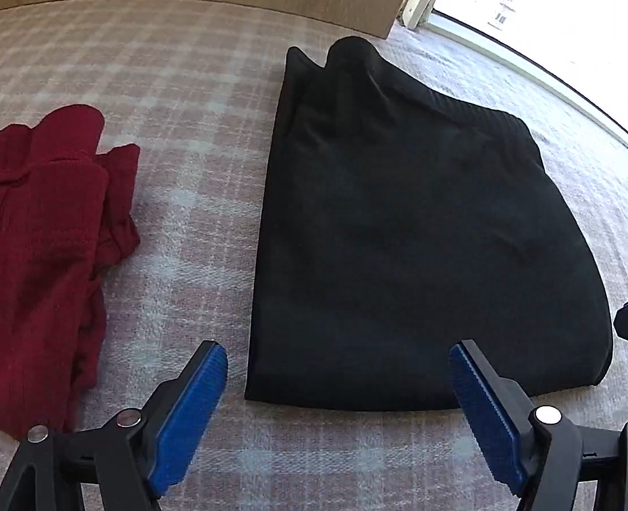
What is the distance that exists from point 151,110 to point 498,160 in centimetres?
24.8

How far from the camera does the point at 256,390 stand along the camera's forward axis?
4.89 inches

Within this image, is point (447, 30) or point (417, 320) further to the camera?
point (447, 30)

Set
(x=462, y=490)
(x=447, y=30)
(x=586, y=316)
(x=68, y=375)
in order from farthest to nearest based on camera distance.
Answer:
(x=447, y=30) → (x=586, y=316) → (x=462, y=490) → (x=68, y=375)

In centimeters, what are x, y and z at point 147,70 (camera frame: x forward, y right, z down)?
(21.4, -12.6, -13.5)

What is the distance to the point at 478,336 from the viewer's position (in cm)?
15.3

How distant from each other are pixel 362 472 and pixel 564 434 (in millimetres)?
91

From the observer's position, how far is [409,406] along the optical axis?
0.139 m

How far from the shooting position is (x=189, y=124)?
195 mm

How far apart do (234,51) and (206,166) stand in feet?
0.454

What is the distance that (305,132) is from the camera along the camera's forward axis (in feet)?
0.630

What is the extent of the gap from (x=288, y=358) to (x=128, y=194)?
0.316ft

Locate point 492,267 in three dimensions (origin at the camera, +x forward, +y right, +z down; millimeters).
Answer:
(179, 99, 7)

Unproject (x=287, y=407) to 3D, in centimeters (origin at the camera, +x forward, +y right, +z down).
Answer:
(13.2, -1.1, 6.1)

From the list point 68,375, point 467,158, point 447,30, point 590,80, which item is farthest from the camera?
point 590,80

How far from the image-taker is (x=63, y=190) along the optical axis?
0.106 metres

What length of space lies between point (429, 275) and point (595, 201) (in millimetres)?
316

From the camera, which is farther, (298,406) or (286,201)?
(286,201)

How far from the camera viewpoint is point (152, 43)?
234 millimetres

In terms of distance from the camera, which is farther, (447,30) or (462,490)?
(447,30)

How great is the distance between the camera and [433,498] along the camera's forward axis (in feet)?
0.403

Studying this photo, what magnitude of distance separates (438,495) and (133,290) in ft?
0.532

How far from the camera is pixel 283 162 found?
0.177 m
